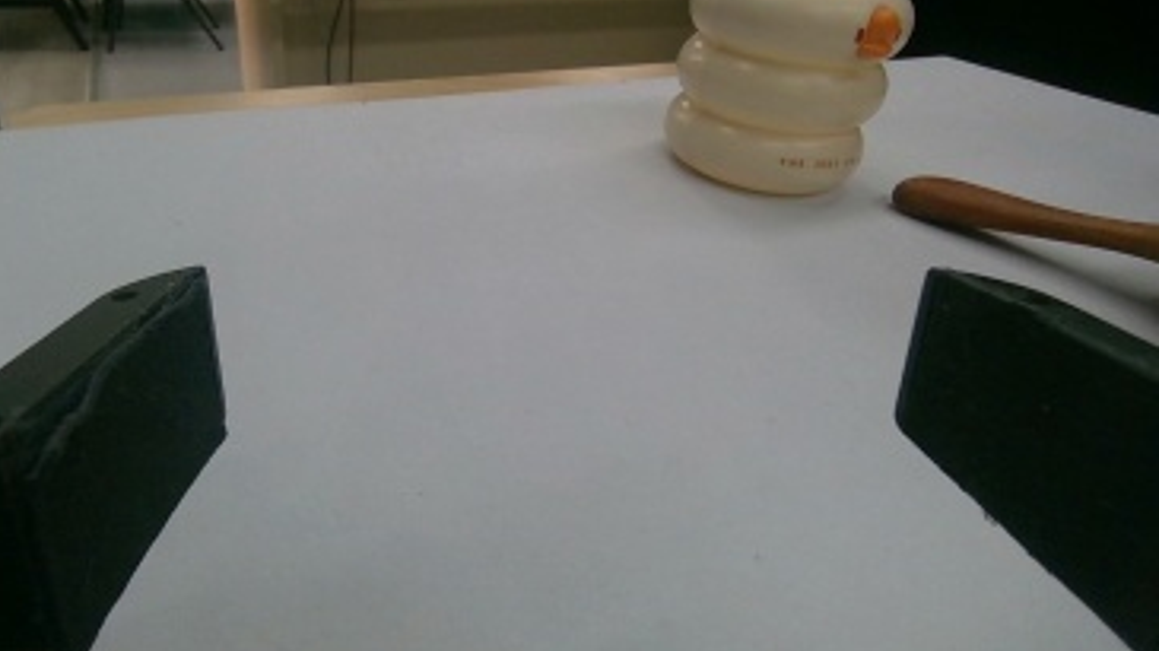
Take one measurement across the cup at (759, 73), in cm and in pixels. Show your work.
Physical span ≈ 9.8 cm
Opposite edges: (678, 57), (880, 98)
Span in the image = √((880 - 678)² + (98 - 57)²) = 206 px
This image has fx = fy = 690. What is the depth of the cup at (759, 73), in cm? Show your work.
Distance = focal length · physical span / span in the image = 690 · 9.8 / 206 = 32.8 cm
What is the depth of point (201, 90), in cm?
255.8
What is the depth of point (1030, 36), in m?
1.012
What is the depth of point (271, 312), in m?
0.238
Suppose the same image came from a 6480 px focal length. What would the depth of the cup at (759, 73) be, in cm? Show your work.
Distance = focal length · physical span / span in the image = 6480 · 9.8 / 206 = 308.3 cm
